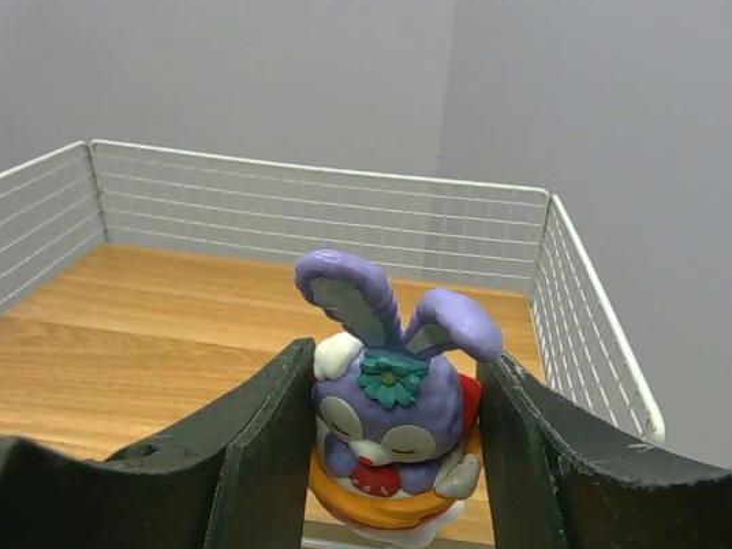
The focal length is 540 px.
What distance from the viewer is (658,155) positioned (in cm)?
43.7

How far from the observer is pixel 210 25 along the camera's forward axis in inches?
24.83

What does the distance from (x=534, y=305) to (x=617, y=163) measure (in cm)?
21.8

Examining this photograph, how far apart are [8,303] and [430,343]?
0.925 ft

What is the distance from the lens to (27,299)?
0.31 m

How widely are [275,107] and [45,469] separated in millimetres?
664

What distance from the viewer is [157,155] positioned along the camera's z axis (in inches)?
13.60

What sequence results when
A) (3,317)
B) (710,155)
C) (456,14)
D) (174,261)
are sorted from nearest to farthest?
(3,317)
(174,261)
(710,155)
(456,14)

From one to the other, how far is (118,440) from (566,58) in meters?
0.49

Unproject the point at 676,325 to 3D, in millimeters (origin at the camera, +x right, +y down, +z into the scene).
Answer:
(272, 45, 450)

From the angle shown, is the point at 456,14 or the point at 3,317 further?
the point at 456,14

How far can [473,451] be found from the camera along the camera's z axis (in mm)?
134

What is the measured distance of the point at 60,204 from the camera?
338 mm

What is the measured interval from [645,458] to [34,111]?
80.2 cm

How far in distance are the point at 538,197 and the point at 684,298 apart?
0.22 m

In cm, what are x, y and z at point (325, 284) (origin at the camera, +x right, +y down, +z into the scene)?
(-0.7, 0.2, 9.8)

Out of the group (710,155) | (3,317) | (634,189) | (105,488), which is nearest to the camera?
(105,488)

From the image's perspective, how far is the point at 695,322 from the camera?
43.4 cm

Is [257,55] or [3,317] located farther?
[257,55]

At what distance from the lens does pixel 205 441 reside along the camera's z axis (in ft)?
0.26

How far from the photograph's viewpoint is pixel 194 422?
0.09 meters

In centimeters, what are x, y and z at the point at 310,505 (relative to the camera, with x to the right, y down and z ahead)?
(-2.0, 8.6, 19.8)
